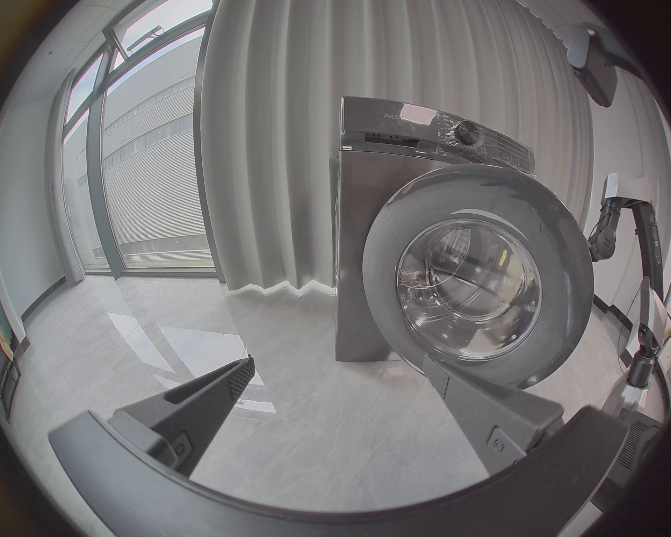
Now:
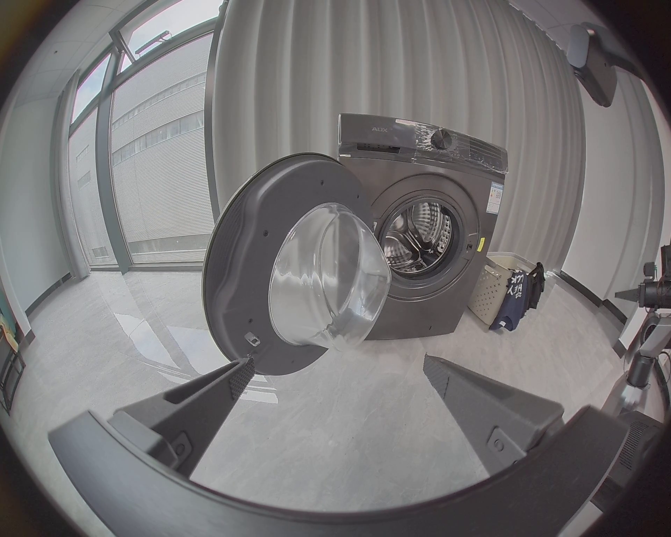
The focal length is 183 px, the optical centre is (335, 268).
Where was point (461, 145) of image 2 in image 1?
[489, 141]
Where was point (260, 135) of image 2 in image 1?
[251, 130]
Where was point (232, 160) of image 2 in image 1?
[221, 159]
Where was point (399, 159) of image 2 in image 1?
[417, 155]
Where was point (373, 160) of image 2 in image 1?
[385, 155]
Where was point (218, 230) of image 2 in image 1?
moved
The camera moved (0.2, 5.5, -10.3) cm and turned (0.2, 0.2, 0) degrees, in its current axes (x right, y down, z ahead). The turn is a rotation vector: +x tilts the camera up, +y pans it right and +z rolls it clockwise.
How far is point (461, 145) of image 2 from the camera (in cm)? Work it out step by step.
In image 1: (489, 141)
Lens distortion: too large to triangulate
Depth by eye ≈ 41.7 cm
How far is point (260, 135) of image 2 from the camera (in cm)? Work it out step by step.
In image 1: (251, 130)
Lens distortion: too large to triangulate
Depth by eye ≈ 79.8 cm
